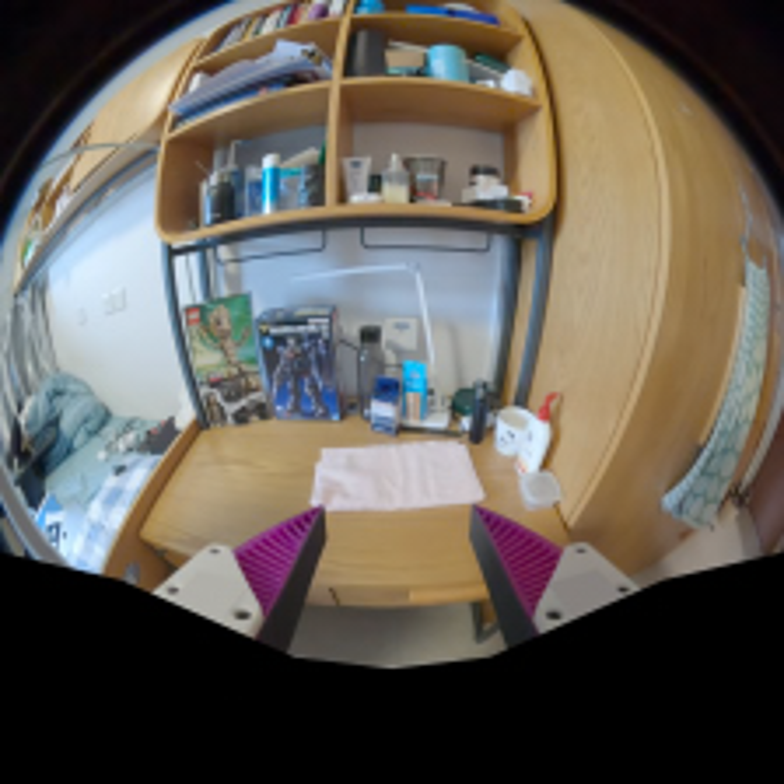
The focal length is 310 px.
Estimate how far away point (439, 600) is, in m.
0.439
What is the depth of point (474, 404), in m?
0.702
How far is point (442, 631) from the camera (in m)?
0.961
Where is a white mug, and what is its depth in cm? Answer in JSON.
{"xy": [509, 432], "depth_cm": 66.6}
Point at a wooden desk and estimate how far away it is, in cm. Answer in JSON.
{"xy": [246, 474], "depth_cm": 64.8}
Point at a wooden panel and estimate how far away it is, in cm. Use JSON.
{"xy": [631, 316], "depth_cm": 33.1}
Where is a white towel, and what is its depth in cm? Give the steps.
Location: (400, 474)
Edge pixels: (316, 476), (477, 476)
Size in pixels = 477 - 316 = 161 px
Physical size ≈ 35.7 cm
Depth = focal length · physical size / size in pixels = 310 · 35.7 / 161 = 68.7 cm
